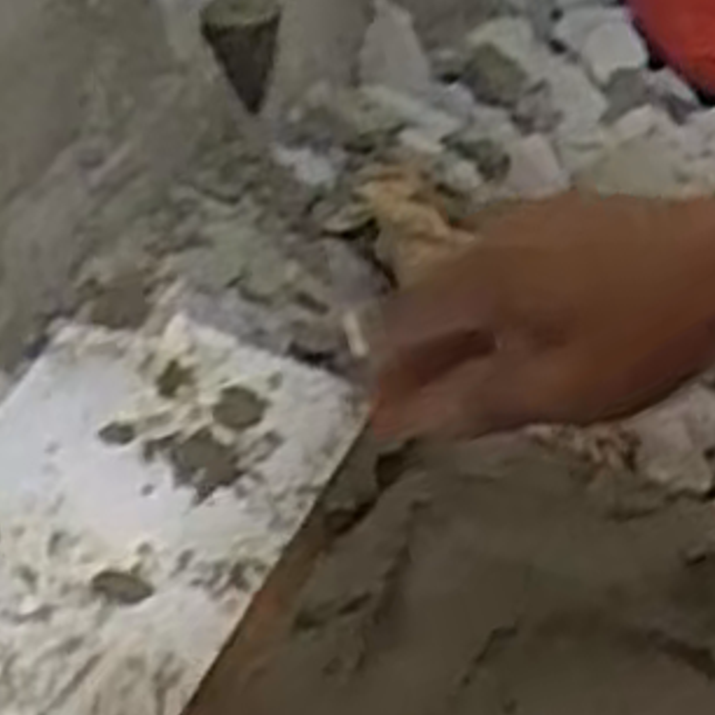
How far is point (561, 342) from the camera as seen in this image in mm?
528

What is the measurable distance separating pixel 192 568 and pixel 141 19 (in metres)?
0.325

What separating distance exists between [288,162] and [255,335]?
0.542 feet

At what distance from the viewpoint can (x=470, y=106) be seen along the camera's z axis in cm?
108.4

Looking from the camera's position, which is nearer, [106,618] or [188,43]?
[106,618]

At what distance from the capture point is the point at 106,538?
0.695 metres

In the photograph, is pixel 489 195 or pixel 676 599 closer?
pixel 676 599

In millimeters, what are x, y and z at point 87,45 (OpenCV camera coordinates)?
(-130, -150, 808)

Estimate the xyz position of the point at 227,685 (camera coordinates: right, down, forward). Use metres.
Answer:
(-0.048, 0.121, 0.616)

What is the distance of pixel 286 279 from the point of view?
33.95 inches

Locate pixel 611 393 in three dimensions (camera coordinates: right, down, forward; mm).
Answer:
(79, 11, 524)

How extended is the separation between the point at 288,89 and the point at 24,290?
0.241 metres

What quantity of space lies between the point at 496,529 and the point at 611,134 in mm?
461

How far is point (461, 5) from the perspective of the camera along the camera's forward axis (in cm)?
127.2

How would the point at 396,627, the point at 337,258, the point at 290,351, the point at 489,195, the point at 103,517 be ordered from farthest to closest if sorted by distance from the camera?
the point at 489,195
the point at 337,258
the point at 290,351
the point at 103,517
the point at 396,627

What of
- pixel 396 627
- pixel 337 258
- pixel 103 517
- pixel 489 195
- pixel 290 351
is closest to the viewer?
pixel 396 627

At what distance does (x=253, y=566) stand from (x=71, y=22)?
0.280m

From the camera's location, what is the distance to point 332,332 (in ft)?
2.739

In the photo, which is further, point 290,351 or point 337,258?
point 337,258

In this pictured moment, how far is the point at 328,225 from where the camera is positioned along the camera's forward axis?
909mm

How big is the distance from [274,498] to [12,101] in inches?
8.50

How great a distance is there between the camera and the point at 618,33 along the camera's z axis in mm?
1159

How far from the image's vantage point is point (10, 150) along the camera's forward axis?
76.2cm
